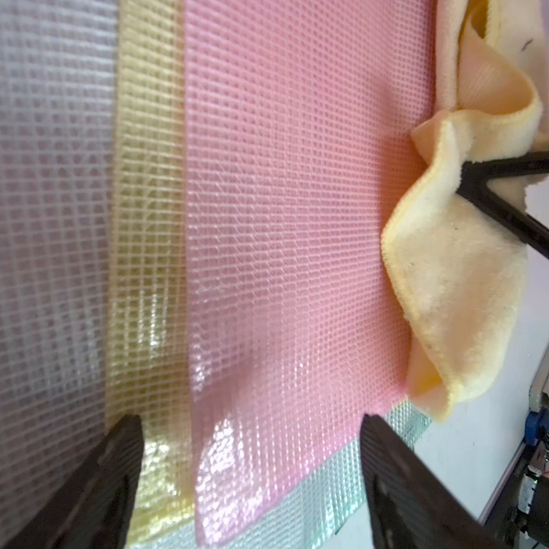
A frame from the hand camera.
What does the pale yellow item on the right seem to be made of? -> Soft fabric
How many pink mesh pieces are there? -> One
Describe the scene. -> Overlapping mesh-patterned plastic pieces in pink, yellow, greyish and pale green lie on a white surface. A pale yellow cloth is bunched up on the right, with a black gripper-like part against it. Two dark gripper fingers show at the bottom edge, and there is some blurry clutter in the lower right corner.
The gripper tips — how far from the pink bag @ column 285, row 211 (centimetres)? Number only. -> 6.7
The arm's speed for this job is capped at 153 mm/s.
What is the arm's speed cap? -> 153 mm/s
